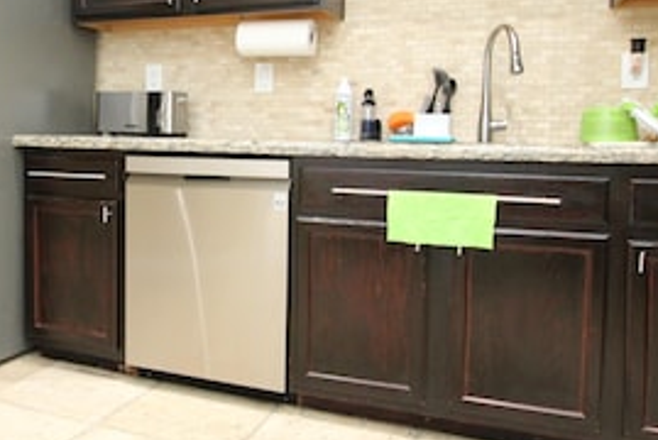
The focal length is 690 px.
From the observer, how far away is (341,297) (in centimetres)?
240

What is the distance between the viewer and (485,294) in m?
2.31

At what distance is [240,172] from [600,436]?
132 cm

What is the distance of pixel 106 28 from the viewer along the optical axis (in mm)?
3061

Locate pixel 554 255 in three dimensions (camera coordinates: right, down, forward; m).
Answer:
(0.63, 0.09, 2.27)

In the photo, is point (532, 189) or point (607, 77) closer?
point (532, 189)

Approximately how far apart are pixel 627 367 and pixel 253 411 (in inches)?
44.9

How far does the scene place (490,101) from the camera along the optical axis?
2756mm

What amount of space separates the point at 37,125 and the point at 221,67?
856 mm

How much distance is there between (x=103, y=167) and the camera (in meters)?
2.56

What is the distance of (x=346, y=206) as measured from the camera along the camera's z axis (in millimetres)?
2364

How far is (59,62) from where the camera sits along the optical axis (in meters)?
2.82

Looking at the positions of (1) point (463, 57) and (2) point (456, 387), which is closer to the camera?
(2) point (456, 387)

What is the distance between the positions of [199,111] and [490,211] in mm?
1407

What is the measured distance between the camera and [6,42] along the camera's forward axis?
2.44 metres

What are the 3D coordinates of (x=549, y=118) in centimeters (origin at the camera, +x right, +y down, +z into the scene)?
(77, -39, 276)

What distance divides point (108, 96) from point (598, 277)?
200cm

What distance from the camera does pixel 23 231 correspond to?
2.66 metres

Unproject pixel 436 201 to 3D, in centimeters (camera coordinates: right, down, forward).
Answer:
(31, -7, 229)

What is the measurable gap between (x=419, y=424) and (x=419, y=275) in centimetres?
51

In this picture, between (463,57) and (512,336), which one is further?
(463,57)
